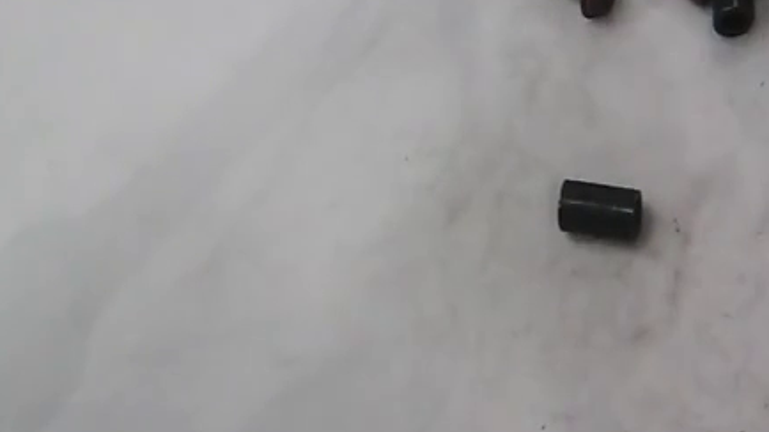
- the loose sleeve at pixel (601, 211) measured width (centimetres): 2.0
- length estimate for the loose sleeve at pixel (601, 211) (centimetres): 3.0
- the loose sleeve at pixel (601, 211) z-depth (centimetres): 31.4
